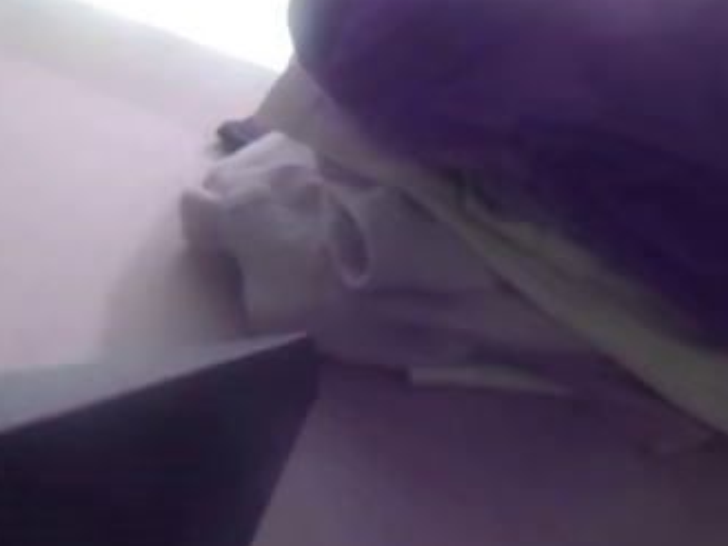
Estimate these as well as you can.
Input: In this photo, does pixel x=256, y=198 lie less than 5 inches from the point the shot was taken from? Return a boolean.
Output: false
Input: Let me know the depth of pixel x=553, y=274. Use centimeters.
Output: 28.5 centimeters
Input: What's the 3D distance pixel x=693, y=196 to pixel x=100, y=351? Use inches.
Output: 8.6 inches
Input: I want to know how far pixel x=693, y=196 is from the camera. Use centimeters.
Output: 24.0 centimeters
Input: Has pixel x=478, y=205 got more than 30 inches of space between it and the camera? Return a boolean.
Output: false
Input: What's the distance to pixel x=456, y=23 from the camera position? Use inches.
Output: 9.4 inches
